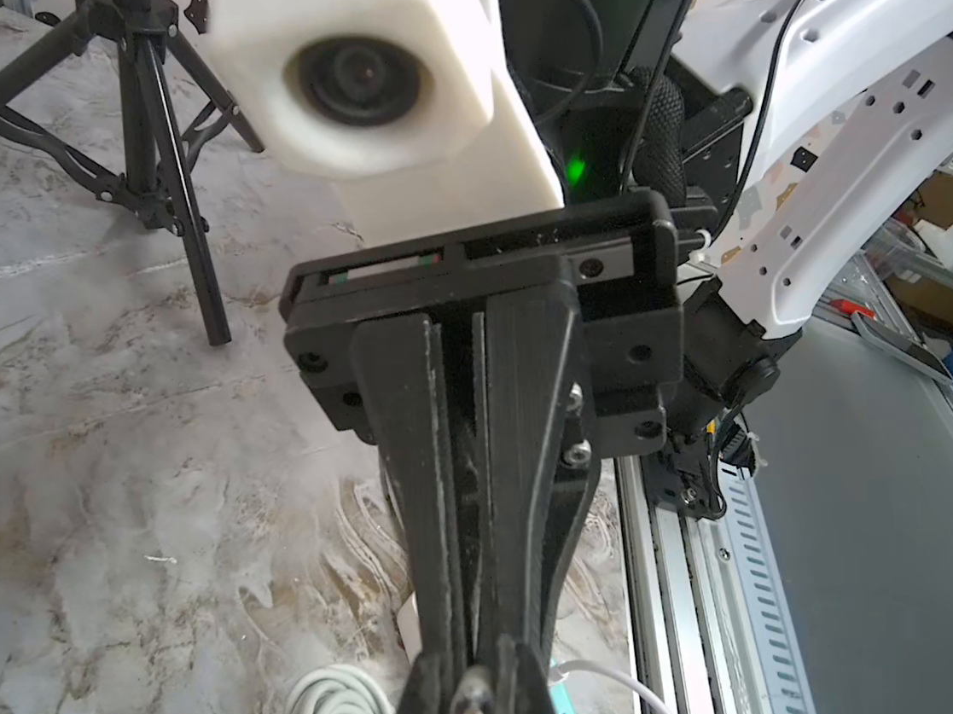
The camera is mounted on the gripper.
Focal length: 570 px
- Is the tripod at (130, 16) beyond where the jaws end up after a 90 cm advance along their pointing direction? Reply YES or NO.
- NO
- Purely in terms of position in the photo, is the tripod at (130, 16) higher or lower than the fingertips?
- higher
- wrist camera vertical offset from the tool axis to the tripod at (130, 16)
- 10.2 cm up
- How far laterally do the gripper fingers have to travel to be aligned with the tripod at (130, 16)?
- 22.7 cm left
